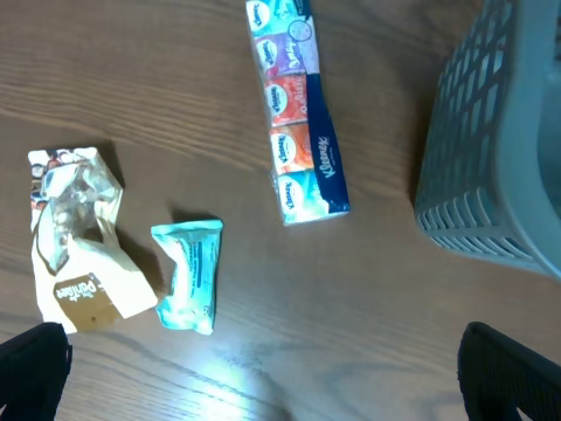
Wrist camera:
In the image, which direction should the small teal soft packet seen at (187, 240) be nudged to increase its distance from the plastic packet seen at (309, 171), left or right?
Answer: left
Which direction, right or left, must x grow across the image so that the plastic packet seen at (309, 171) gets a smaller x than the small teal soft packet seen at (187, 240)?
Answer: left
